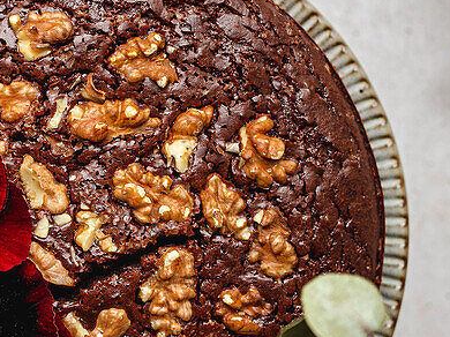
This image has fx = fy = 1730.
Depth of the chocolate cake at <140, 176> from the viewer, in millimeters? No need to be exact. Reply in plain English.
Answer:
Roughly 586 millimetres from the viewpoint.
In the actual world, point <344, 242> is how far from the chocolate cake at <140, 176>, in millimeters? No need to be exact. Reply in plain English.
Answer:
Straight line: 77 millimetres.
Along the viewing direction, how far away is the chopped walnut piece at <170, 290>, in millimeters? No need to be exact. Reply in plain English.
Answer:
589 millimetres from the camera.
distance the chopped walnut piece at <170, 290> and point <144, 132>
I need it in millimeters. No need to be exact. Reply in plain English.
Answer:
It comes to 55 millimetres.
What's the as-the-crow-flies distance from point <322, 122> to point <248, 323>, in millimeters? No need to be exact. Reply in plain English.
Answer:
Estimated: 74 millimetres.
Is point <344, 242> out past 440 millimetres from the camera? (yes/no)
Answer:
yes
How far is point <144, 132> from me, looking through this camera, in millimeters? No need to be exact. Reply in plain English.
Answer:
About 589 millimetres from the camera.
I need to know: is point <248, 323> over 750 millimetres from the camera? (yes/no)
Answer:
no
